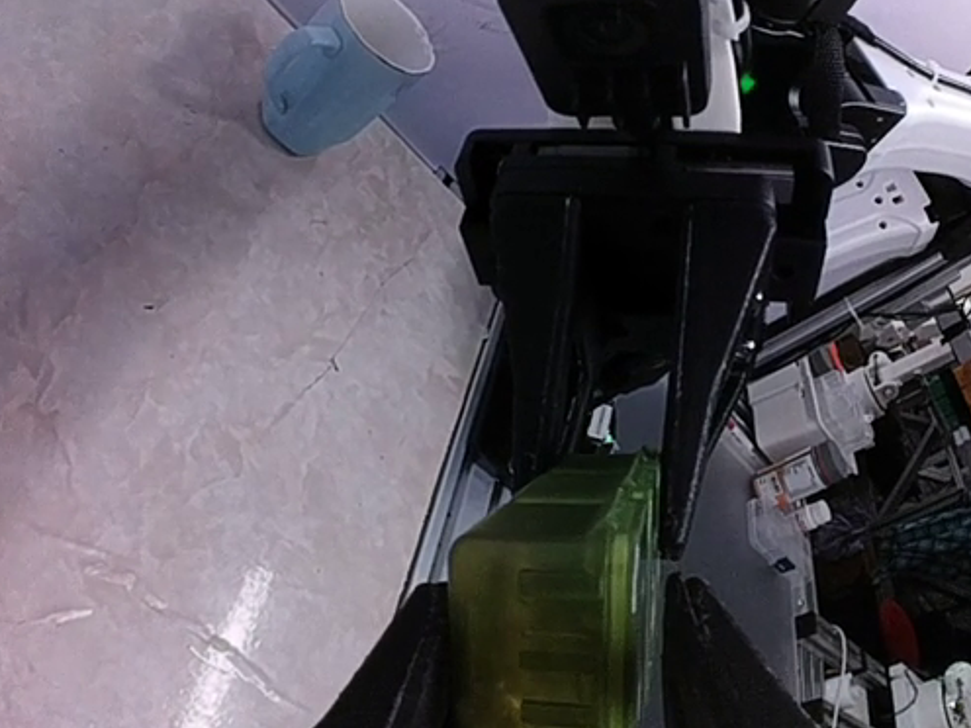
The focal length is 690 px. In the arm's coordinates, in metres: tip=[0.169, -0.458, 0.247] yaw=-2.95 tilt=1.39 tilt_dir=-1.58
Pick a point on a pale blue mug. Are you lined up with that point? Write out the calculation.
Pale blue mug: pixel (339, 71)
Spot straight below the gripper: (113, 699)
Offset right in the picture: about -0.032 m, ignoring height (the point only appears right of the landing spot because of the viewpoint)
Offset up in the picture: about 0.341 m
Picture right, in the arm's axes = (cos(yaw), sin(yaw)) = (cos(-2.95), sin(-2.95)) = (-0.982, -0.190)
Picture up, in the arm's axes = (-sin(yaw), cos(yaw)) = (0.190, -0.982)
Move = offset right * picture right + offset up * picture up = -0.032 * (-0.982, -0.190) + 0.341 * (0.190, -0.982) = (0.096, -0.329) m
Target = tip + move = (0.169, -0.458) + (0.096, -0.329) = (0.265, -0.787) m
Length of the move = sqrt(0.096^2 + (-0.329)^2) = 0.343 m
Lined up (within 0.02 m)? 0.343 >= 0.02, so no
